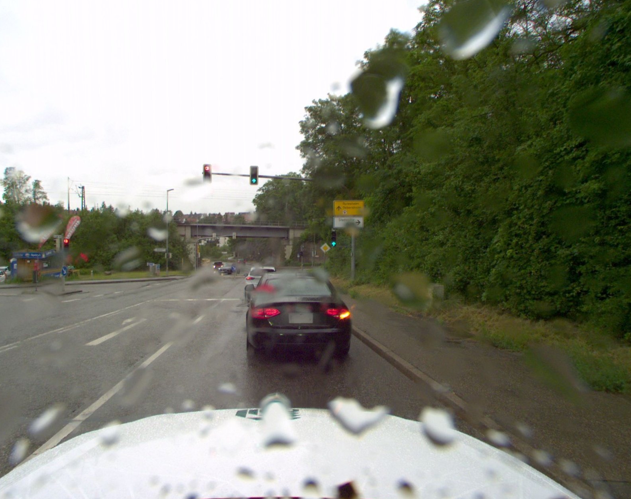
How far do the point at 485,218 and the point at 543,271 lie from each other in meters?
2.55

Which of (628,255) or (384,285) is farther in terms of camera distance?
(384,285)

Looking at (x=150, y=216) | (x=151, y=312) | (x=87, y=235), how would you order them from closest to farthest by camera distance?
(x=151, y=312) < (x=87, y=235) < (x=150, y=216)

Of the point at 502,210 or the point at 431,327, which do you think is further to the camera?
the point at 502,210

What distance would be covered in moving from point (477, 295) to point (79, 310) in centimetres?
1247

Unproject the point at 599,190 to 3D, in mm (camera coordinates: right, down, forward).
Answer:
(4223, -869, 6591)

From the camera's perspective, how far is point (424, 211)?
13443mm

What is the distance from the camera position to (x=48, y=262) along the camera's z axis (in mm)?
31761

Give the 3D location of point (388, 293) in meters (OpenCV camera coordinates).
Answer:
(2.71, 1.70, 15.62)

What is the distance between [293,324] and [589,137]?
5.34m

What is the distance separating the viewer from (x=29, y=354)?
19.8ft

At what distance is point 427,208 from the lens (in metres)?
13.4

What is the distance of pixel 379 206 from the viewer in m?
21.0

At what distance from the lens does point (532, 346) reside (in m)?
7.06

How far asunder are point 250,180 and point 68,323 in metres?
12.3

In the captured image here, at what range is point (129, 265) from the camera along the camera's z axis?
5631 centimetres

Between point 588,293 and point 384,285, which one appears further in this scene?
point 384,285

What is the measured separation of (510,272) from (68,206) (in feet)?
246

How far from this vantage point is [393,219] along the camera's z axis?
68.0 feet

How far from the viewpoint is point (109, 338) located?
759 centimetres

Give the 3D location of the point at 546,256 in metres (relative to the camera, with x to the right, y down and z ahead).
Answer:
(4.21, 0.14, 7.93)

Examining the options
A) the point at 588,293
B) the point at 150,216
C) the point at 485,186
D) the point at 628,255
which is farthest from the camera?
the point at 150,216

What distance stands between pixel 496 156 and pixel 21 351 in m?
10.5
